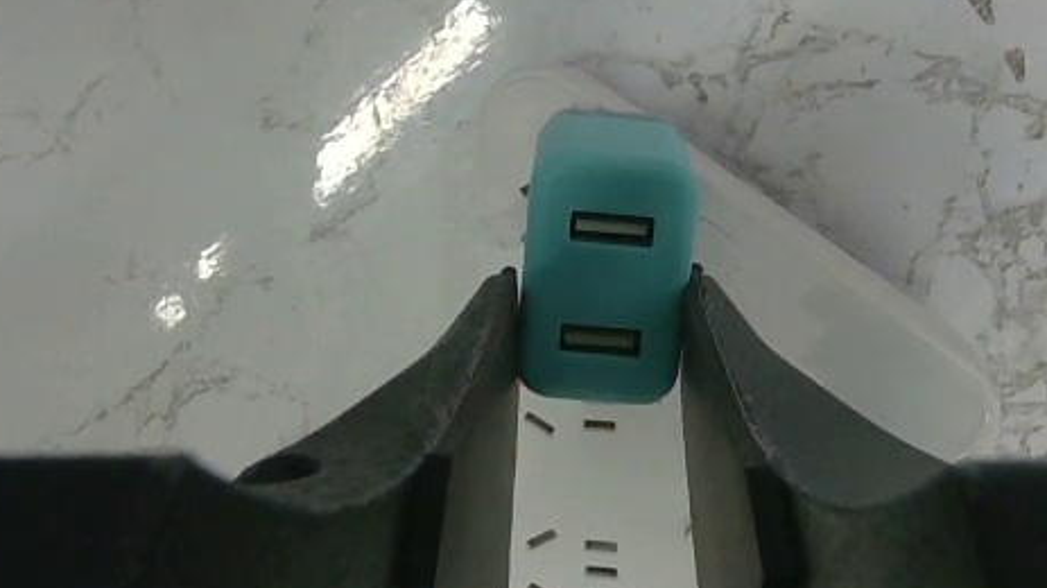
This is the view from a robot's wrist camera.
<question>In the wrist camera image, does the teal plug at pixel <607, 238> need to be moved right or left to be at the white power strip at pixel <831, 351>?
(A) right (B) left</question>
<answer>A</answer>
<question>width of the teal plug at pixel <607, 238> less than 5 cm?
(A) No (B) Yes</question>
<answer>B</answer>
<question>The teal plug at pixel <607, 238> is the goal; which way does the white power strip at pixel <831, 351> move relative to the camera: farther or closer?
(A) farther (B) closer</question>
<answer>B</answer>
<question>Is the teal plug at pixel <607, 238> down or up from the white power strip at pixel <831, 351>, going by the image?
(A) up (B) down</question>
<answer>A</answer>
